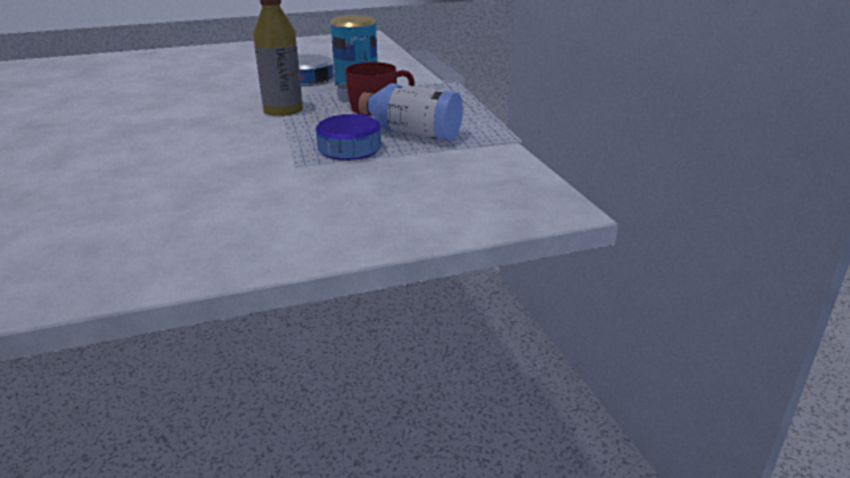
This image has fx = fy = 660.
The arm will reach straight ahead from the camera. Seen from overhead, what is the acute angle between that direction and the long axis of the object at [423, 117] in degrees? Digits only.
64

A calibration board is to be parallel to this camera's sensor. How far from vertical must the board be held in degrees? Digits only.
30

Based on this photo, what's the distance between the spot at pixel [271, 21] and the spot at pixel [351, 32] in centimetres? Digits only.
15

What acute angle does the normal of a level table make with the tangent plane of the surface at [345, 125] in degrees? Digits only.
90

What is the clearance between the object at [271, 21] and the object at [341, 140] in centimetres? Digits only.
13

